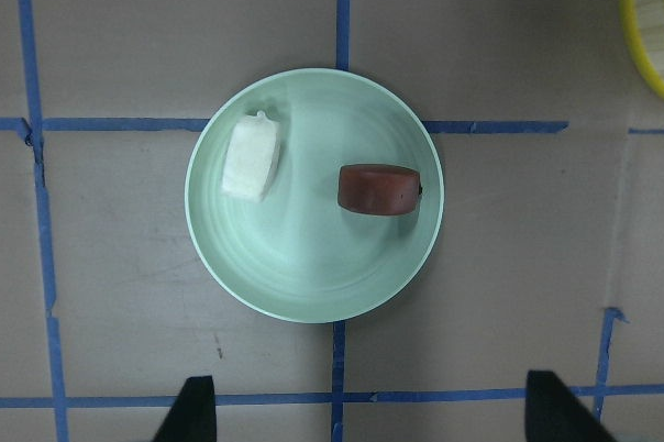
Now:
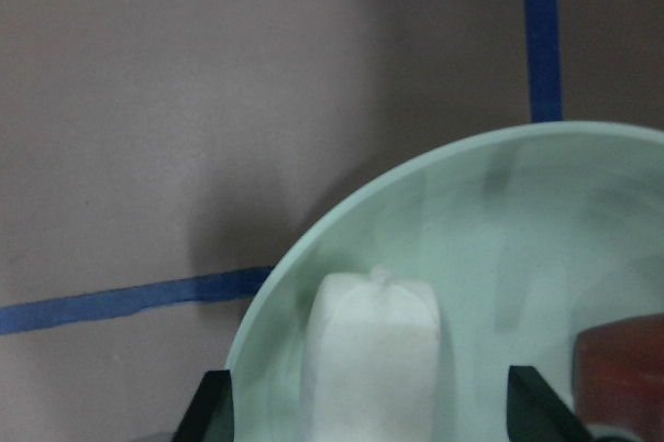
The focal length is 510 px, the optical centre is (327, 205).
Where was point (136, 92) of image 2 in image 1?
[179, 33]
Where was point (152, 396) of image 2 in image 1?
[157, 169]
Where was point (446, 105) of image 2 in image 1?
[303, 61]
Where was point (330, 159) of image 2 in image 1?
[253, 75]
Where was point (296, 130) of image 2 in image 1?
[241, 60]
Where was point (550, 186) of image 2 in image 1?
[337, 100]
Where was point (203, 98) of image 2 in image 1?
[205, 40]
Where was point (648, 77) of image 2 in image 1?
[384, 66]
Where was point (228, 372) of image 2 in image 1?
on the gripper
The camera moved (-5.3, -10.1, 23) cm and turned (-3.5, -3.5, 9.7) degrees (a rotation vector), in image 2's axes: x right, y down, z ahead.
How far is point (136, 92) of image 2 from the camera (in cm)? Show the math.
In image 1: (179, 33)
Lens distortion: small
Corrected for the turn = (179, 33) rotated by (3.5, 3.5, -9.7) degrees = (180, 26)
Parallax in y = 26 - 92 = -66 px
Pixels from centre = 26 - 205 = -179 px
Depth = (focal length · move down - pixels from centre · move ahead) / parallax = (510 · (-10.1) - (-179) · 23) / (-66) = (-5151 - (-4117)) / (-66) = -1034 / (-66) = 15.7 cm
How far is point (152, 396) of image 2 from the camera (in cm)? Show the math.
In image 1: (157, 169)
Lens distortion: small
Corrected for the turn = (157, 169) rotated by (3.5, 3.5, -9.7) degrees = (184, 165)
Parallax in y = 165 - 396 = -231 px
Pixels from centre = 165 - 205 = -40 px
Depth = (focal length · move down - pixels from centre · move ahead) / parallax = (510 · (-10.1) - (-40) · 23) / (-231) = (-5151 - (-920)) / (-231) = -4231 / (-231) = 18.3 cm
